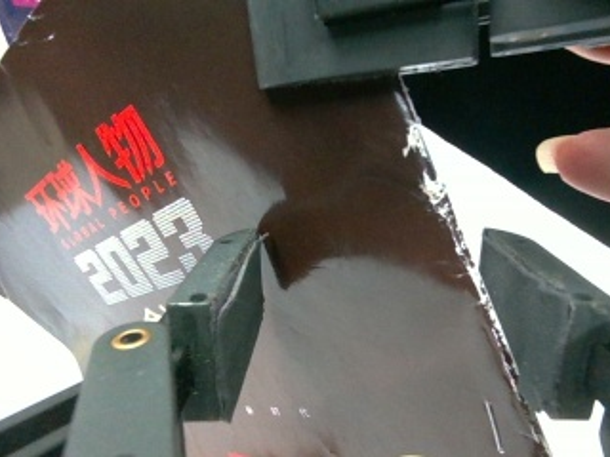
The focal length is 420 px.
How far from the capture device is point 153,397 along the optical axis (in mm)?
67

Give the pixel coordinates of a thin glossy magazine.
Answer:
(344, 248)

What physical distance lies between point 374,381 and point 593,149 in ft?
0.21

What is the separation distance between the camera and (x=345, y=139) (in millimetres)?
71

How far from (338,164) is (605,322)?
2.47 inches

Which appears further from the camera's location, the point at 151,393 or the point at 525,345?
the point at 525,345

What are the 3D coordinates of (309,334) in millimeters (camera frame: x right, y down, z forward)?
(1, 25, 98)

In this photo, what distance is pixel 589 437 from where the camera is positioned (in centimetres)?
25.2

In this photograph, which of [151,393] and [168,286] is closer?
[151,393]

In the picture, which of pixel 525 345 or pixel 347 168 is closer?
pixel 347 168

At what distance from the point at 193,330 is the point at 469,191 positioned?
41.1 centimetres

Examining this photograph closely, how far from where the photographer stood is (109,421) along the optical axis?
6.3 centimetres

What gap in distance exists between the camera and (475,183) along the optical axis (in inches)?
17.77

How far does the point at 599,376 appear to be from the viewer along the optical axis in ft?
0.25

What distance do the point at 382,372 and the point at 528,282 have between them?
0.04 metres

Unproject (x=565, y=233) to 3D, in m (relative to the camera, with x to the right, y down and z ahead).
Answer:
(0.264, 0.005, 0.398)

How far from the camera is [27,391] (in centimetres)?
25.6

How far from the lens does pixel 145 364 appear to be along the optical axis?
75mm
